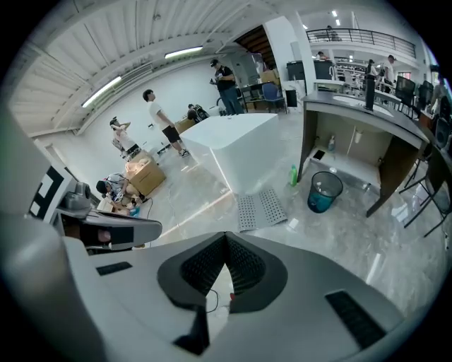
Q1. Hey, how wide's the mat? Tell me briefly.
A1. Best guess: 38.2 cm.

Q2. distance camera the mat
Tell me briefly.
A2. Somewhere near 92.9 cm.

